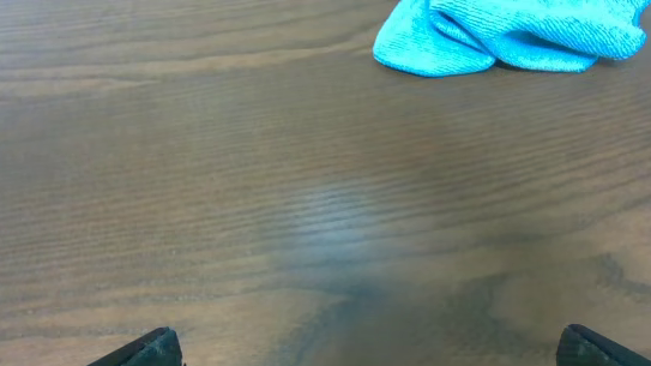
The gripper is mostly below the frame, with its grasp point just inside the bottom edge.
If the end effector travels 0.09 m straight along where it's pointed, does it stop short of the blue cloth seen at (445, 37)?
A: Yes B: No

A

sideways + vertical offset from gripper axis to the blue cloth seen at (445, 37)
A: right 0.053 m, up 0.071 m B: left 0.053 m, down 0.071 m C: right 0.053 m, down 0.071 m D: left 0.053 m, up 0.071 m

A

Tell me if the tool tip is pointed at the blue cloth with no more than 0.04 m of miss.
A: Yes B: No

B

